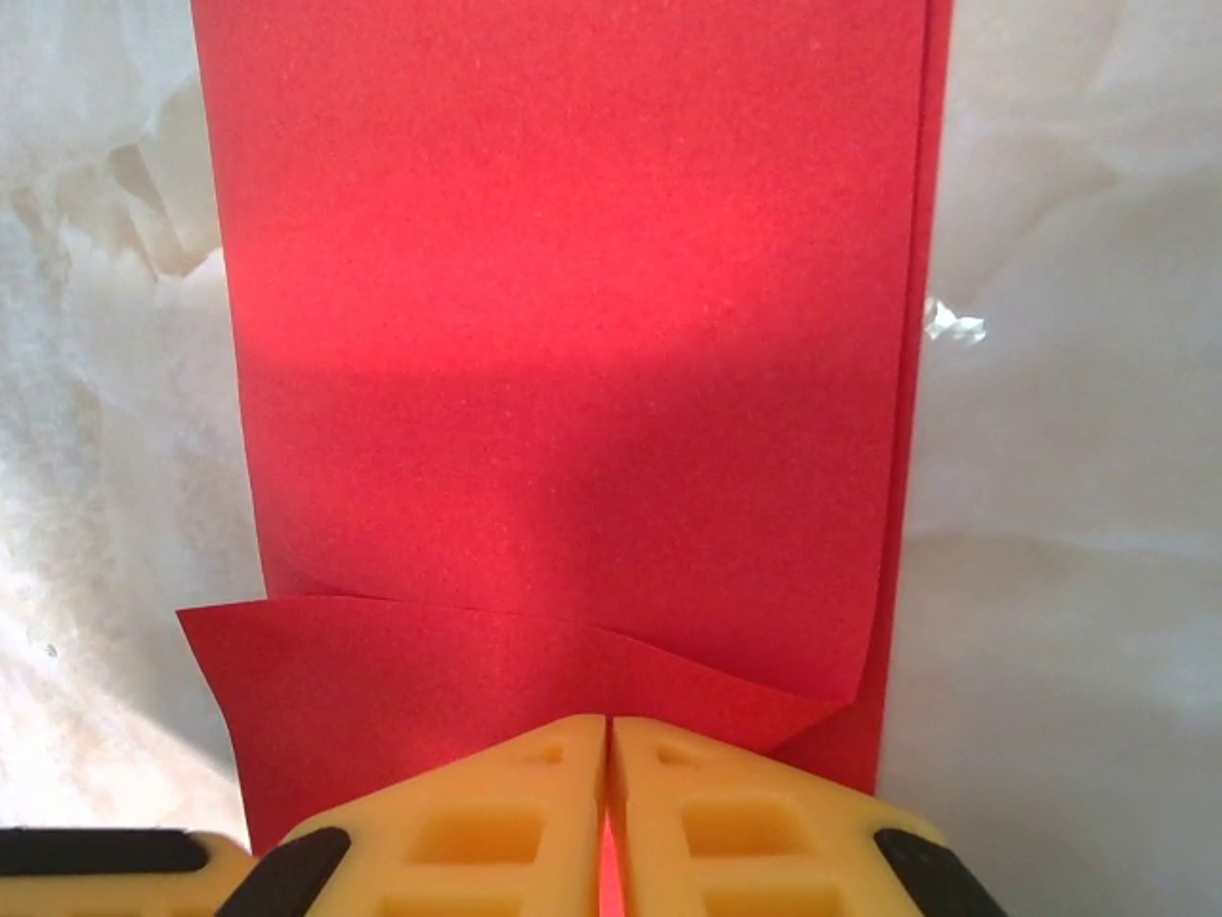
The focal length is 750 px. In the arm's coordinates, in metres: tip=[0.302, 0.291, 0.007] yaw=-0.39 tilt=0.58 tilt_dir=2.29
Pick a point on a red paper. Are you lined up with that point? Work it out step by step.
Red paper: pixel (575, 262)
Spot straight below the gripper: (616, 750)
Offset right in the picture ≈ -0.002 m
Offset up in the picture ≈ 0.058 m
Picture right, in the arm's axes = (cos(yaw), sin(yaw)) = (cos(-0.39), sin(-0.39)) = (0.925, -0.380)
Picture up, in the arm's axes = (-sin(yaw), cos(yaw)) = (0.380, 0.925)
Move = offset right × picture right + offset up × picture up = -0.002 × (0.925, -0.380) + 0.058 × (0.380, 0.925) = (0.020, 0.054) m
Target = tip + move = (0.302, 0.291) + (0.020, 0.054) = (0.322, 0.345) m
Distance to move = √(0.020² + 0.054²) = 0.058 m
Lined up (within 0.02 m)? 0.058 ≥ 0.02, so no
